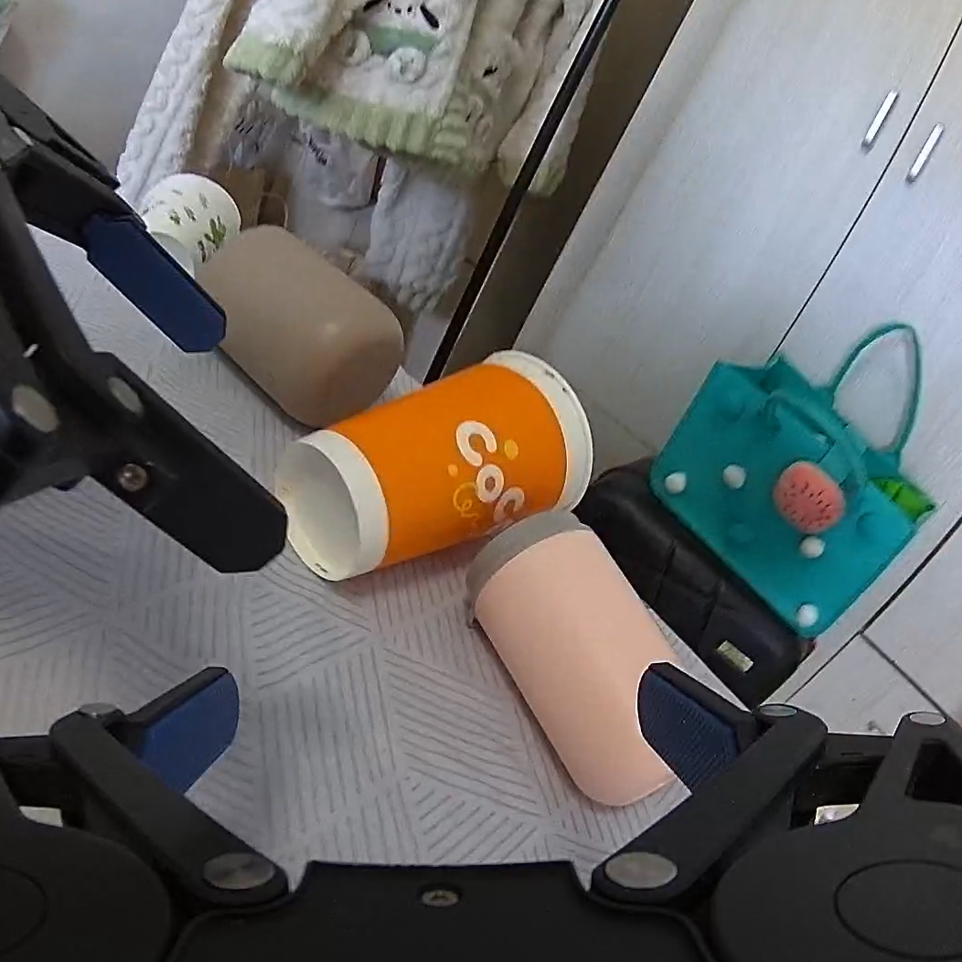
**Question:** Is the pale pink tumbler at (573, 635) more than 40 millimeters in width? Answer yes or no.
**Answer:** Yes.

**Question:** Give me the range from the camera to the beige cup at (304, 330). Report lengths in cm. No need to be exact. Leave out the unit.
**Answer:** 32

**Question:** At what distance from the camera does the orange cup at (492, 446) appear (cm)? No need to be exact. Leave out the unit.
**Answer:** 29

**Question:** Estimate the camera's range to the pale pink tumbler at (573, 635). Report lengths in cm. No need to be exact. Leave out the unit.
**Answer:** 25

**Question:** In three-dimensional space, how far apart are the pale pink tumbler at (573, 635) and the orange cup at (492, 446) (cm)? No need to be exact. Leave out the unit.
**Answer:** 9

